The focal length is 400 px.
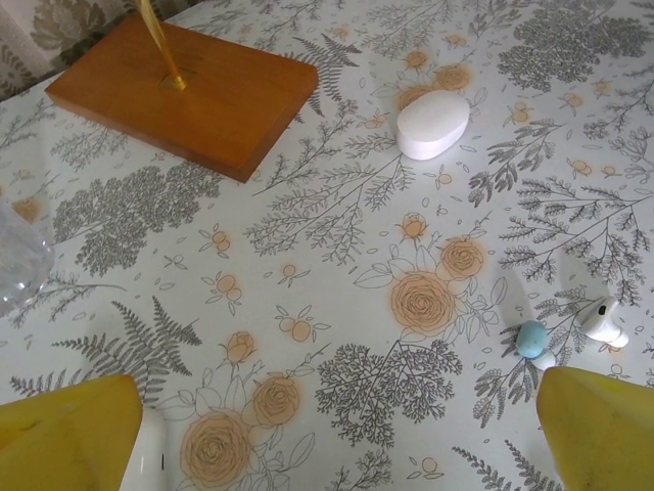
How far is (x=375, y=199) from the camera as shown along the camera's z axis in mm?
289

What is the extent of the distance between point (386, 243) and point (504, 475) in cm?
14.7

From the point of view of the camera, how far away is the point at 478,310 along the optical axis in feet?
0.805

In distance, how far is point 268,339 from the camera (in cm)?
24.7

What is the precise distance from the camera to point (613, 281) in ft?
0.811

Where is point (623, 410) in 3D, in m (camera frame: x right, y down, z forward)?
(0.052, 0.029, 0.070)

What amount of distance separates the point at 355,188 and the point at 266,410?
0.162 meters

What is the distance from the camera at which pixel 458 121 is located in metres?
0.287

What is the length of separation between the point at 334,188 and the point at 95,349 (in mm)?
193

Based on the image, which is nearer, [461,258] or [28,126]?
[461,258]

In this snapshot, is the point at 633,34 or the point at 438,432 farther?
the point at 633,34

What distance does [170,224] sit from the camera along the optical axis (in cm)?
29.3

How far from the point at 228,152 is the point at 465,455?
251mm

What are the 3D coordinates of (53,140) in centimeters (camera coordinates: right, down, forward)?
(-24.1, -9.2, 34.3)

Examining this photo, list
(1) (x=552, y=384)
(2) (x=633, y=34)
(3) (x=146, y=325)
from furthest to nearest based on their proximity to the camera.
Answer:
(2) (x=633, y=34), (3) (x=146, y=325), (1) (x=552, y=384)

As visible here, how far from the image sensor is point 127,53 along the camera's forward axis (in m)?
0.364

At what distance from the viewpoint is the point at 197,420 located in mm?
228
